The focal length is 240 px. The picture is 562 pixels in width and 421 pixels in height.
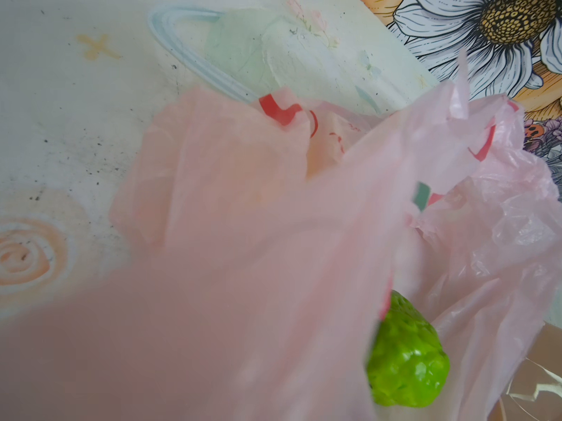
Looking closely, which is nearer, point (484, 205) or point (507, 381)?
point (507, 381)

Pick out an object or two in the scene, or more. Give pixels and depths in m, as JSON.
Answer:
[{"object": "dish", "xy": [548, 382], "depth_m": 0.283}, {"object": "bumpy green fruit", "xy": [407, 364], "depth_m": 0.146}]

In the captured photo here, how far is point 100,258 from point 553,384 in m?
0.49

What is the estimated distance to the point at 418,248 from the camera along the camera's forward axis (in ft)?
0.91

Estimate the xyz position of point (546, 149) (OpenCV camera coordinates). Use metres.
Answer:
(0.650, -0.138, 0.542)

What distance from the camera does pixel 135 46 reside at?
0.584 ft

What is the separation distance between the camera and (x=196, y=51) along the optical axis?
0.20 m

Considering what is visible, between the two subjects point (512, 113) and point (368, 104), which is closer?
point (512, 113)

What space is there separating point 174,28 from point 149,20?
0.02 m

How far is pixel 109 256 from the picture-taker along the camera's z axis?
141 mm

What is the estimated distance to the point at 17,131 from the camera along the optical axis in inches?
5.34

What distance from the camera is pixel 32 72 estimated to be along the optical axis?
14.5 cm

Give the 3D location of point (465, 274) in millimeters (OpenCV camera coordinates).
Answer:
(183, 59, 226)

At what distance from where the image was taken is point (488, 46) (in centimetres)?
38.6

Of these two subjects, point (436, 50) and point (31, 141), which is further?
point (436, 50)

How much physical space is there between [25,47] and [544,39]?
650 mm

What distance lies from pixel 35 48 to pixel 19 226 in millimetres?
103

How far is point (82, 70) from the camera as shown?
158 millimetres
